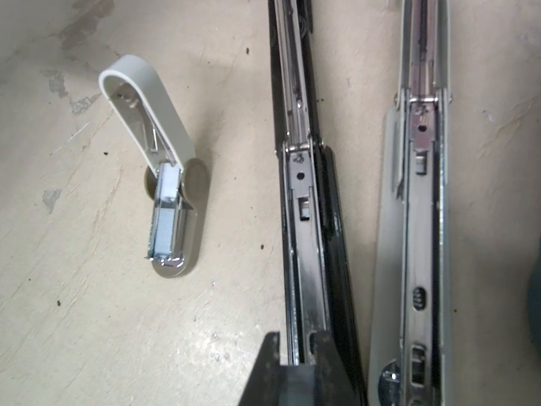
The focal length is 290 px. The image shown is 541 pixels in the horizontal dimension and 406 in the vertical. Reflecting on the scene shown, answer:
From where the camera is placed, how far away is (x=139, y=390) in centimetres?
17.9

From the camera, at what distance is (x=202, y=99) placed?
0.663 feet

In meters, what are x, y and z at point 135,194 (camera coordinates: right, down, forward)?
(-0.090, -0.006, 0.205)

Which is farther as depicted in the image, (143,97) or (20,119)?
(20,119)

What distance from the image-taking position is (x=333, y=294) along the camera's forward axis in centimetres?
13.7

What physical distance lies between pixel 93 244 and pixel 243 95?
0.452 feet

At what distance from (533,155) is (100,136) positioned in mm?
274

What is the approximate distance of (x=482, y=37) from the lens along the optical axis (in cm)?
15.0

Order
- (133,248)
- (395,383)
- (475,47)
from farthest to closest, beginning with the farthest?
(133,248) > (475,47) > (395,383)

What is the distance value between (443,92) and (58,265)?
0.257m

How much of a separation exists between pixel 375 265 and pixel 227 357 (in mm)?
93

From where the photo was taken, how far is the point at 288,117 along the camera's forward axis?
0.151 metres

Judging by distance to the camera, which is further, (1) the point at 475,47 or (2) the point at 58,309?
(2) the point at 58,309

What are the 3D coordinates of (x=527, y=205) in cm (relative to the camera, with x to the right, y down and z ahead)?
(12.6, 0.1, 13.0)

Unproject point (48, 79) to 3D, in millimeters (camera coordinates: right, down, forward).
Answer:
(-183, -97, 255)

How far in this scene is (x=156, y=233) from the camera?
6.75 inches

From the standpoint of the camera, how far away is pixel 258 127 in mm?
185

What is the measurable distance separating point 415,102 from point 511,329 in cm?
10.7

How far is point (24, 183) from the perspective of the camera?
240mm

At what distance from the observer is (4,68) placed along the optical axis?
0.276 metres

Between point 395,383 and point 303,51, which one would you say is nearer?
point 395,383

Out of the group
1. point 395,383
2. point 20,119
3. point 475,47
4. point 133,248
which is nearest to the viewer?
point 395,383

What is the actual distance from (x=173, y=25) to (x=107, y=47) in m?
0.060
